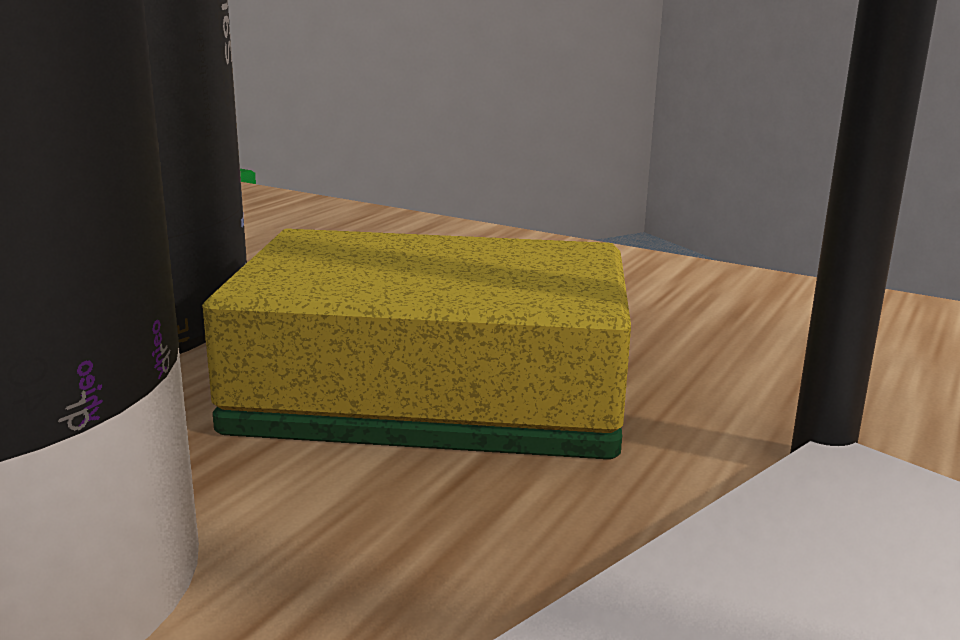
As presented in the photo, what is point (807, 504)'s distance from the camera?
0.587 feet

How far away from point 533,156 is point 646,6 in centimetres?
67.6

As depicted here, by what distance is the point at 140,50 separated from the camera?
13.8 cm

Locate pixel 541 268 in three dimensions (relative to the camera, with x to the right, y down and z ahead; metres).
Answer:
(0.015, -0.012, 0.230)

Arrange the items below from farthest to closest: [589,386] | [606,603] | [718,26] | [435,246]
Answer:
1. [718,26]
2. [435,246]
3. [589,386]
4. [606,603]

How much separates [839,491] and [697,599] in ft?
0.159

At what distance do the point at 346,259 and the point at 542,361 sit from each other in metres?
0.061

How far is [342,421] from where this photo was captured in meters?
0.213

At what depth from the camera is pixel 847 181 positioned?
183mm

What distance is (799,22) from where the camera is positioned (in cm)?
291.0

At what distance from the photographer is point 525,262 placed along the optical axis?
23.4 cm

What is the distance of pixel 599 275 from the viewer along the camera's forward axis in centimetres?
22.5

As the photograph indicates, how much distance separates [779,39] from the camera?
2987 mm

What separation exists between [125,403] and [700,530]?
0.327 ft

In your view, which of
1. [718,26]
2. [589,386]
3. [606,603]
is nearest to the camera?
[606,603]

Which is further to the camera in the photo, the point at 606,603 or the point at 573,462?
the point at 573,462

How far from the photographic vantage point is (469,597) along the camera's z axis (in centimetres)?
16.4

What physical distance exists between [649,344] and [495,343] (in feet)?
0.279

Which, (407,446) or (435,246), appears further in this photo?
(435,246)

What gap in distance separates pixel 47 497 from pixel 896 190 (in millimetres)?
156

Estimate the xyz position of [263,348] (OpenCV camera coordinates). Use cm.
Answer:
(-4.7, 0.6, 20.7)

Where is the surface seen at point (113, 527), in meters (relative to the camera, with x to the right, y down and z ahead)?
(-0.055, 0.031, 0.142)

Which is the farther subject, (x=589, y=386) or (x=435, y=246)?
(x=435, y=246)
